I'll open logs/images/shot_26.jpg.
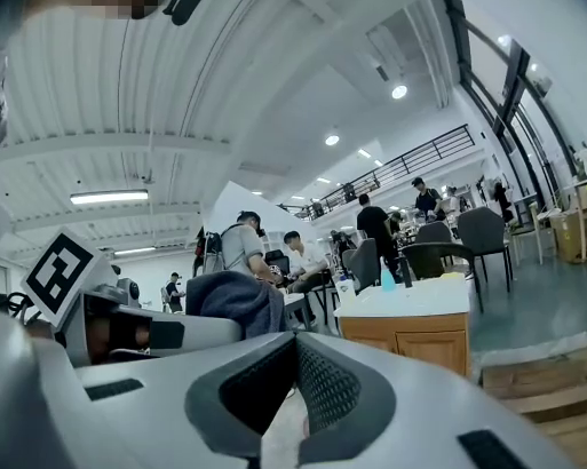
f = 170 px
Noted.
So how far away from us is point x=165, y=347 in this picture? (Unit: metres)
About 0.09 m.
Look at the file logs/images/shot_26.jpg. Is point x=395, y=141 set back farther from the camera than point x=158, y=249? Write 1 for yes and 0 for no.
1
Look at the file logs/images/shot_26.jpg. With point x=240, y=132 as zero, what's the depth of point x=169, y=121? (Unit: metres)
About -0.43 m.
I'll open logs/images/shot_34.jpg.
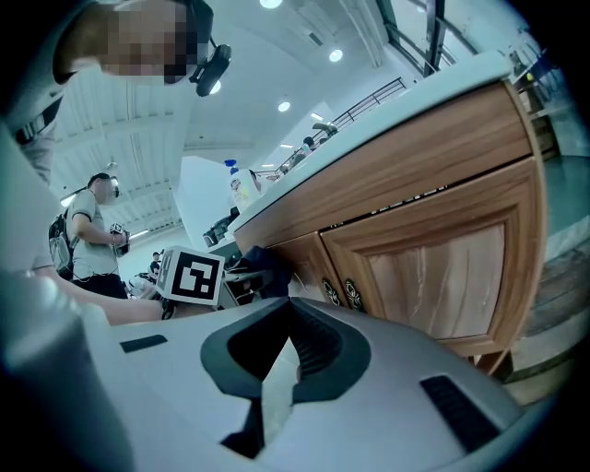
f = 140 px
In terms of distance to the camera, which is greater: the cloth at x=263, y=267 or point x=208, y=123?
Point x=208, y=123.
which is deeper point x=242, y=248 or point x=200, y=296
Point x=242, y=248.
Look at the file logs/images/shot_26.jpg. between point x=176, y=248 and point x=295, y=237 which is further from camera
Point x=176, y=248.
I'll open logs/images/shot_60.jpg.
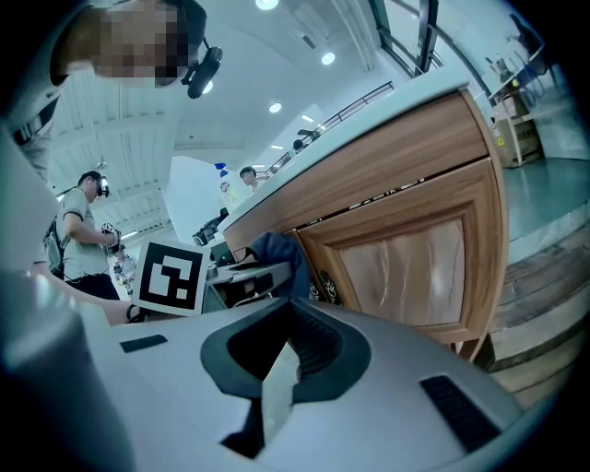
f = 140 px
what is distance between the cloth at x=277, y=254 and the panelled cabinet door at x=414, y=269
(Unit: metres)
About 0.20 m.
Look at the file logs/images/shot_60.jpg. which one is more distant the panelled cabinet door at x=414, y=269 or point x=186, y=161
Point x=186, y=161.
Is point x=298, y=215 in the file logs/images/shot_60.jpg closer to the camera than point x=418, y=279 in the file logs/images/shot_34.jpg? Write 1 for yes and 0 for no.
0
